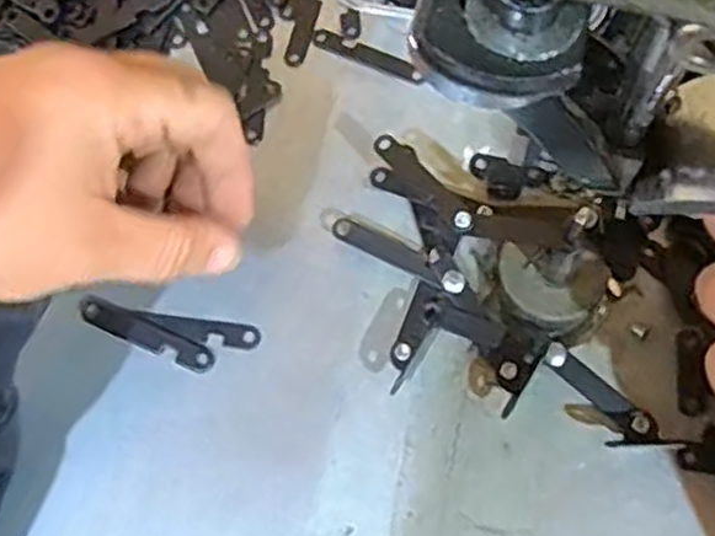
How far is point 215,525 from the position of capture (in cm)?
30.0

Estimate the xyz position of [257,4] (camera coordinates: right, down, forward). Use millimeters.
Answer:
(-43, -115, 354)

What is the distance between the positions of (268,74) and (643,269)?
16.9 centimetres

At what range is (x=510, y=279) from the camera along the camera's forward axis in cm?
30.2

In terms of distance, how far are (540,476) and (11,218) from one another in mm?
185

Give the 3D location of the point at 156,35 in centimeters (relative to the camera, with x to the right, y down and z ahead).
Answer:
(-8.4, -10.0, 35.2)

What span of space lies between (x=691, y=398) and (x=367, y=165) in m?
0.147

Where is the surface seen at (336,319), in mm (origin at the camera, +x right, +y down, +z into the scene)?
(-7, 17, 314)

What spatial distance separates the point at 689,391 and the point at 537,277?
0.219 feet

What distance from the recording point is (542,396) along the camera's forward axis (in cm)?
29.9

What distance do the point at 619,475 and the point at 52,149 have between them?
0.208 m

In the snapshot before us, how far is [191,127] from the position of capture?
10.21 inches

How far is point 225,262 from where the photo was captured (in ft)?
0.932

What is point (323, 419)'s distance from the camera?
305 millimetres

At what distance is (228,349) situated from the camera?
31.4cm

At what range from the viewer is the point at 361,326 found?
1.025 ft

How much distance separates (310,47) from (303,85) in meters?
0.018

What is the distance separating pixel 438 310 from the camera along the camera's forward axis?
12.01 inches
